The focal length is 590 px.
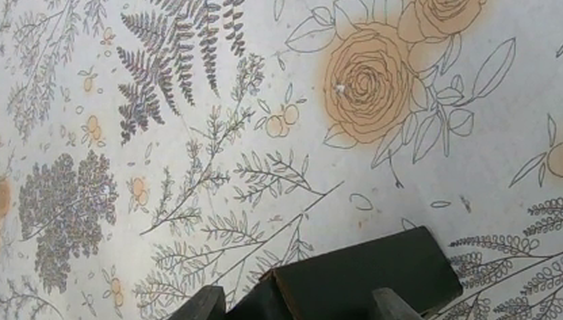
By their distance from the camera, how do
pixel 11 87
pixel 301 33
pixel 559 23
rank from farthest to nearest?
pixel 11 87, pixel 301 33, pixel 559 23

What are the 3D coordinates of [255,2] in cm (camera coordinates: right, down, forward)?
(-1.1, -6.6, 26.0)

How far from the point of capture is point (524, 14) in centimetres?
17.8

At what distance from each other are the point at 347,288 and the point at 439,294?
0.138 feet

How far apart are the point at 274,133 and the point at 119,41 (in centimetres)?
13.1

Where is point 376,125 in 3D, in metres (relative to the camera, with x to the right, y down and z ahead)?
(0.035, -0.012, 0.213)

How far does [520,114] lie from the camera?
177mm

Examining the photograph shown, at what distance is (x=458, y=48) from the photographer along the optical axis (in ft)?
0.633

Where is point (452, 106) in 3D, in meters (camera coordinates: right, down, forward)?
(0.056, -0.017, 0.193)

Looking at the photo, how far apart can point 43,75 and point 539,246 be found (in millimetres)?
335

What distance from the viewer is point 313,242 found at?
0.757 ft

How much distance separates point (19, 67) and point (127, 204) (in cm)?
16.6

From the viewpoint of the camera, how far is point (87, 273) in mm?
354

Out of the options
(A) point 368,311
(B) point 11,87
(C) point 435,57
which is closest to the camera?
(A) point 368,311

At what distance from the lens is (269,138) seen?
0.250 m

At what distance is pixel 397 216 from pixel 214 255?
0.333 ft

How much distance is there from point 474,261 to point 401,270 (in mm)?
31

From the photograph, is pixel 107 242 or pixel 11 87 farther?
pixel 11 87

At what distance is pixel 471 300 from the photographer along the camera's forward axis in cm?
18.3

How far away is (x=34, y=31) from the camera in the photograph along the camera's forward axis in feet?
1.335

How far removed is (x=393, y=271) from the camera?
0.165m

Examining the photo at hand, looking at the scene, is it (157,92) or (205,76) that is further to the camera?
(157,92)

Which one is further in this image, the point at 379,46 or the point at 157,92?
the point at 157,92
